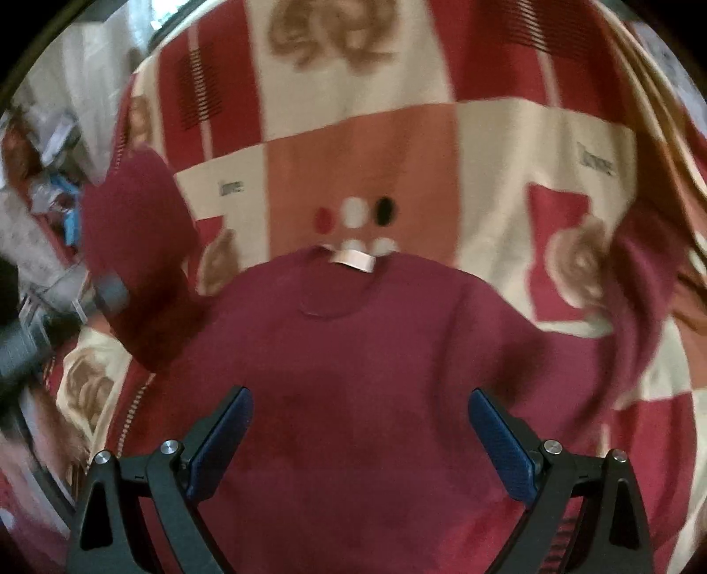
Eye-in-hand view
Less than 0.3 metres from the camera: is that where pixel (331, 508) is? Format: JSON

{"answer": true}

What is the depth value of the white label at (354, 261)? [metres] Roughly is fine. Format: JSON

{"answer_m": 0.30}

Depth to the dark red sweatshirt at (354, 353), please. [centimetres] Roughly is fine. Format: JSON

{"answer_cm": 23}

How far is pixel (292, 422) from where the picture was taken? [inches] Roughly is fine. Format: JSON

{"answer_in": 8}

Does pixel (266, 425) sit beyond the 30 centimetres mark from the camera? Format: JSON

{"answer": false}

